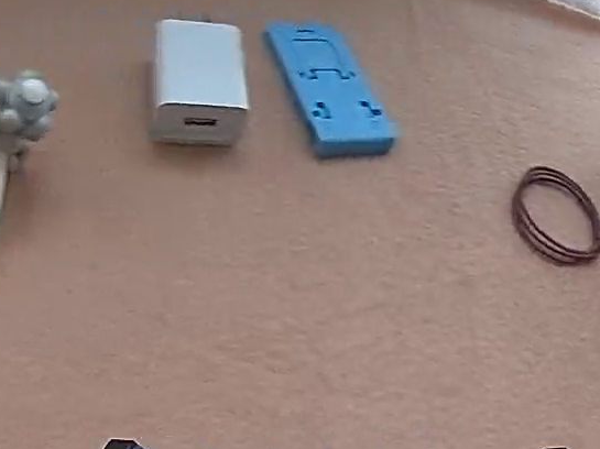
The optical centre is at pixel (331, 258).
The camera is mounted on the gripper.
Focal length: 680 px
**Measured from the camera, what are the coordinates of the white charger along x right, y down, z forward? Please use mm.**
[-51, -65, 235]

